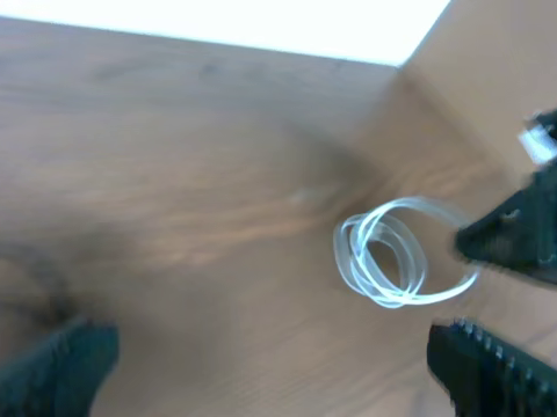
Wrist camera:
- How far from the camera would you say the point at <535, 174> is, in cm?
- Roughly 24.9 centimeters.
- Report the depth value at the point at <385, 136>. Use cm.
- The camera is 63.0 centimeters from the point at <385, 136>.
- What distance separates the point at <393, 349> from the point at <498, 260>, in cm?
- It comes to 14.7 centimeters.
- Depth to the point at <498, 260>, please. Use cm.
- 25.7 centimeters.
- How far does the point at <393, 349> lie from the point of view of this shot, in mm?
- Roughly 358 millimeters.
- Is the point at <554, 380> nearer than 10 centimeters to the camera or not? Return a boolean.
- true
